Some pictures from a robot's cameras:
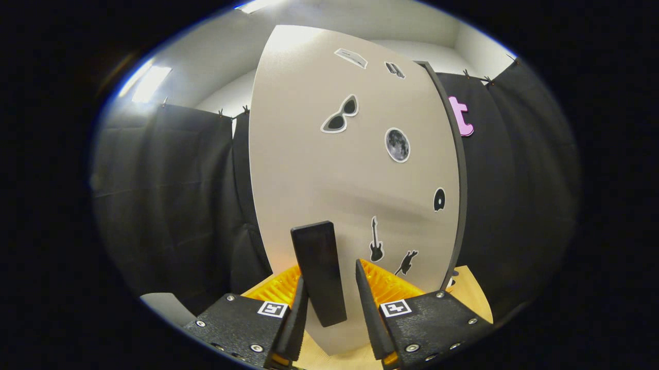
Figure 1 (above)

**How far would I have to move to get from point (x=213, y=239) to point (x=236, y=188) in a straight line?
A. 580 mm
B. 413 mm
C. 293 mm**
B.

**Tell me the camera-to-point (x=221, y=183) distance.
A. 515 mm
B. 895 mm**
B.

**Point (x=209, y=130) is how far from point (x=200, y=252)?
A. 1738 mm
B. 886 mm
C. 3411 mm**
B.

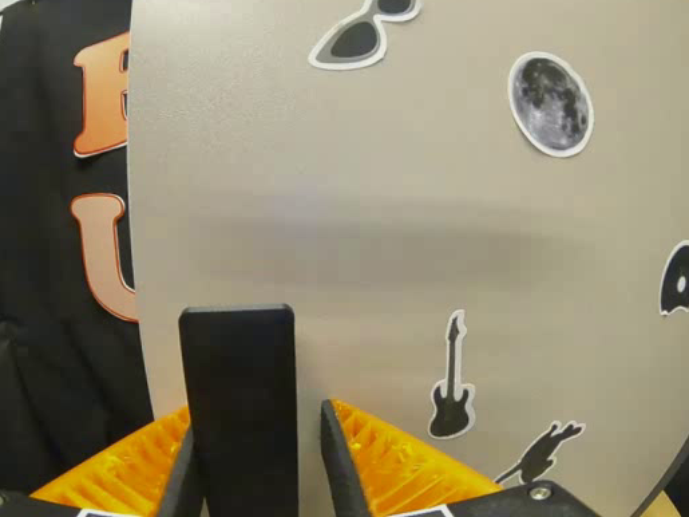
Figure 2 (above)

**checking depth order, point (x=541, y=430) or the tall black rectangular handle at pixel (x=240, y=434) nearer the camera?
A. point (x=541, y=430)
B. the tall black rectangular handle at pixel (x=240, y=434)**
B.

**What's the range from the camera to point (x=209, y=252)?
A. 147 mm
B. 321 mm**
A.

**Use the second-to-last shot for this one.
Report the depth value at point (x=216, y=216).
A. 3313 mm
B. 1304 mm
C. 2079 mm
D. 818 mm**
D.

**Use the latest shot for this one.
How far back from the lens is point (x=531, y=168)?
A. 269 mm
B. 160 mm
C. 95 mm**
B.

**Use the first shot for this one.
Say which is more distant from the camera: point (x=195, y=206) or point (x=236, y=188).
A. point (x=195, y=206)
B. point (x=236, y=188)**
B.

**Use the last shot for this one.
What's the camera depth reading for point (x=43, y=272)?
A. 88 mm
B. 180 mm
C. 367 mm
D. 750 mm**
D.

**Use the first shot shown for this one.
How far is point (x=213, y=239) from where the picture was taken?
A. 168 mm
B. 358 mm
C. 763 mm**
C.

